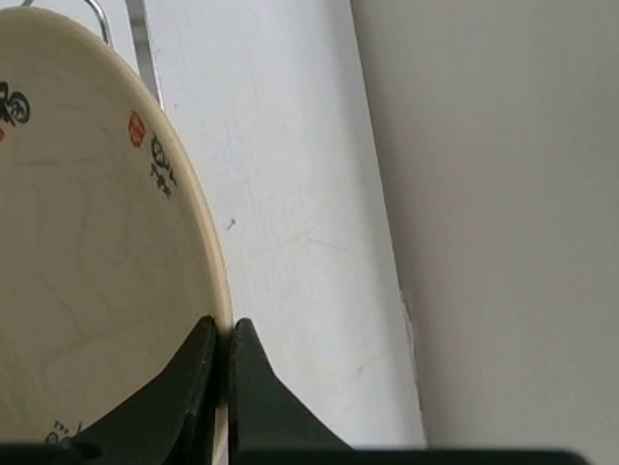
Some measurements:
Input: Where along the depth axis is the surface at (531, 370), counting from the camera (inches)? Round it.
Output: Around 20in
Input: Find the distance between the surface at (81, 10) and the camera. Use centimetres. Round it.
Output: Around 39cm
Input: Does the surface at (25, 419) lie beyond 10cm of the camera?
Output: Yes
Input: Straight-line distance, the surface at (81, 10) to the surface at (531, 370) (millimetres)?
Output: Around 411mm
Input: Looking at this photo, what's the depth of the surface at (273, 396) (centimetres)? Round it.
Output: Around 10cm
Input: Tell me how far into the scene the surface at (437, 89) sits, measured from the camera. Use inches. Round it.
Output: Around 20in
